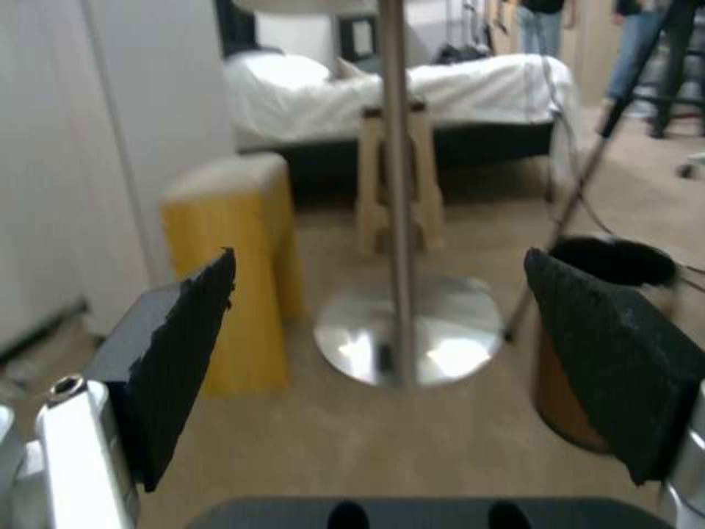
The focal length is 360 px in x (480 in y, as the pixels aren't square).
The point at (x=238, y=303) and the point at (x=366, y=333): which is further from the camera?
My answer is the point at (x=366, y=333).
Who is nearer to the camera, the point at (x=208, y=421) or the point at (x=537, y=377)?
Closer: the point at (x=537, y=377)
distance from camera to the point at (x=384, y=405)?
That's 83.9 cm.
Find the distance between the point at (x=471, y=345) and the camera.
About 97.7 cm.
